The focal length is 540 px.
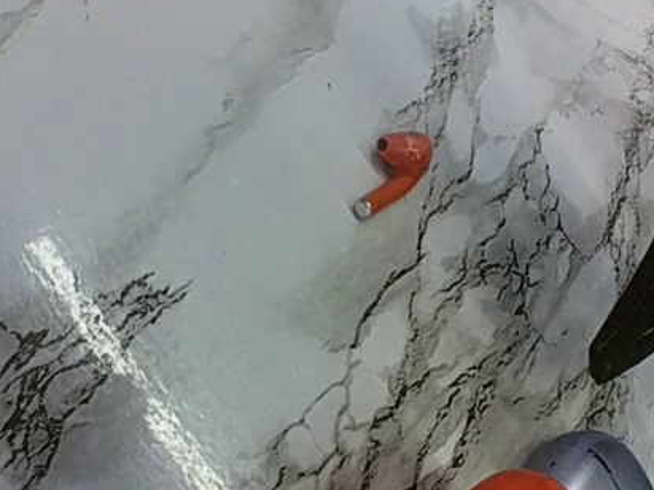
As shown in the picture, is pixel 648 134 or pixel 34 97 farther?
pixel 648 134

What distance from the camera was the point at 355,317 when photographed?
14.3cm

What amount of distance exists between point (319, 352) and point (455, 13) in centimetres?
14.8

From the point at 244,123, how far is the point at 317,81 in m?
0.03

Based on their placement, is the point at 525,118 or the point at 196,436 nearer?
the point at 196,436

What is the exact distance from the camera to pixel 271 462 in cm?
12.3

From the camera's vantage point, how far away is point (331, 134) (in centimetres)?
15.8

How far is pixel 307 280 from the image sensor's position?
14.1 cm

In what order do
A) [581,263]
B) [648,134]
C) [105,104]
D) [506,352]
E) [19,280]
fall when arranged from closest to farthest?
[19,280], [105,104], [506,352], [581,263], [648,134]

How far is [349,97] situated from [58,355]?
11.2 centimetres

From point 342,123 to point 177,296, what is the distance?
0.07m

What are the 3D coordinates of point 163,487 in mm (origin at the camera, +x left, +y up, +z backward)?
(39, -55, -111)

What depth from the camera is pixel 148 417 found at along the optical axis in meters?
0.12

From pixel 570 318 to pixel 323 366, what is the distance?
3.78 inches

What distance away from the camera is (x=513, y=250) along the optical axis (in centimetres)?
17.3

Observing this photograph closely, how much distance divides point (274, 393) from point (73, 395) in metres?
0.05

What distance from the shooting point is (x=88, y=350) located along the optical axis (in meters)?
0.12

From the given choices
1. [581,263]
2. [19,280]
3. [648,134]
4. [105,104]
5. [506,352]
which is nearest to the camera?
[19,280]

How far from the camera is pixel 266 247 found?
0.14m

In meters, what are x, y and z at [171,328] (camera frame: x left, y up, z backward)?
(0.037, -0.020, -0.124)

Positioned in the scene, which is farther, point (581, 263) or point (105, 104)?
point (581, 263)

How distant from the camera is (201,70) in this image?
0.486ft

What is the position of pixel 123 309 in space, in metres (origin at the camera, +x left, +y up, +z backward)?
(0.048, -0.015, -0.121)
